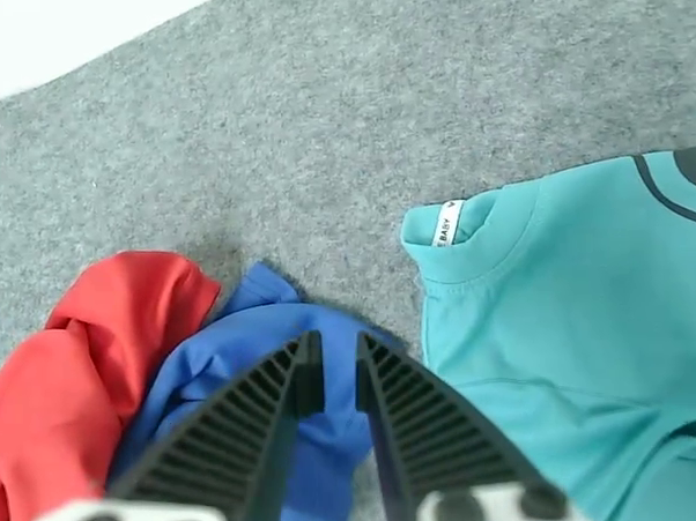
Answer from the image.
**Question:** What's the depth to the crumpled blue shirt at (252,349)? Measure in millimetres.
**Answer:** 274 mm

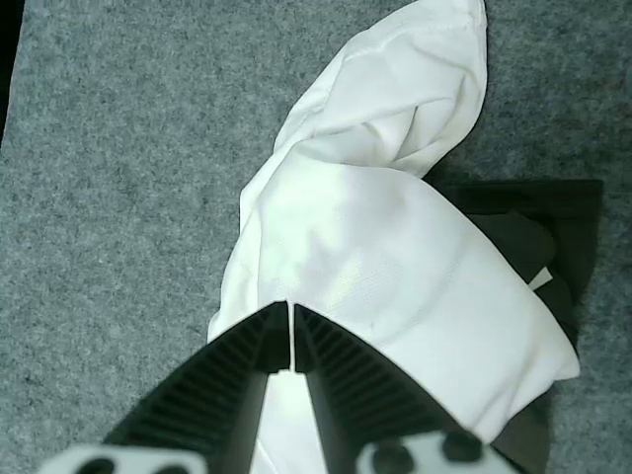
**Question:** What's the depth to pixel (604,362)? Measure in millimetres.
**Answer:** 223 mm

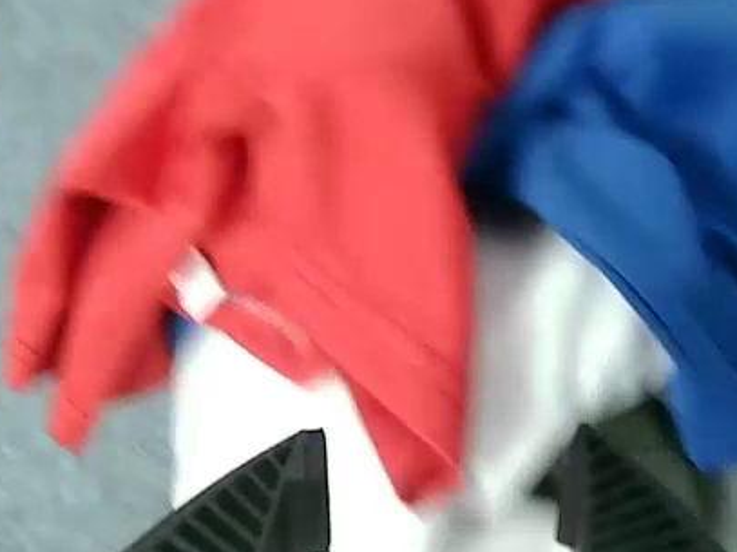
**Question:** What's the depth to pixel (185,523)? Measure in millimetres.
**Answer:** 104 mm

